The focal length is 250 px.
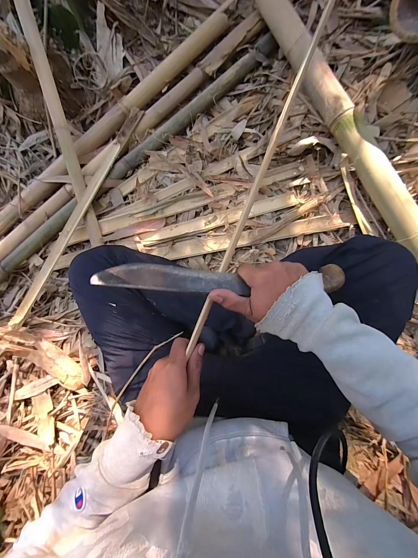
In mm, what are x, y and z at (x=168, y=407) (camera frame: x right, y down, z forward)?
(-46, 147, 281)

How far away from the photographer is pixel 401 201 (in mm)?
516

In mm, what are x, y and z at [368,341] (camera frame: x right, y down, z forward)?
(178, 70, 275)

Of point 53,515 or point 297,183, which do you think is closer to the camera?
point 53,515

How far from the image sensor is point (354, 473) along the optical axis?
495 millimetres

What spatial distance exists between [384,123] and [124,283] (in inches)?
28.21

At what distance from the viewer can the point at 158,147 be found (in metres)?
0.693

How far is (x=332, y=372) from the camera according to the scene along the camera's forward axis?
0.294 meters

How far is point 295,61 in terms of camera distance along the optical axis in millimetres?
653

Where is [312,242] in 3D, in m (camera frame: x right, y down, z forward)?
(0.258, -0.091, 0.616)

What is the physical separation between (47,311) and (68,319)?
0.288 feet

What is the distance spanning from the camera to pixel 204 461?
0.303 meters

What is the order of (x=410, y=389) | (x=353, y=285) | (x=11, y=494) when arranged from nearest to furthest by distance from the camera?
(x=410, y=389)
(x=353, y=285)
(x=11, y=494)

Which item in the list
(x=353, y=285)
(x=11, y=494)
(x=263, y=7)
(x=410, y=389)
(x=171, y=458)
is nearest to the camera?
(x=410, y=389)

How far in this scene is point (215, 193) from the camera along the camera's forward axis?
0.683m

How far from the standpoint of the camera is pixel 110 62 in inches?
28.11

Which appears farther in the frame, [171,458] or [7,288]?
[7,288]

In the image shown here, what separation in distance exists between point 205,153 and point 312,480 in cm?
68.7

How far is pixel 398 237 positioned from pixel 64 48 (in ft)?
3.309

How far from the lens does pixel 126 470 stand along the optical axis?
26.3 centimetres

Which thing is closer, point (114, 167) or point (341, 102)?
point (341, 102)

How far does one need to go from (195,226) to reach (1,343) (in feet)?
1.942

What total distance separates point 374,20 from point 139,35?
2.144ft
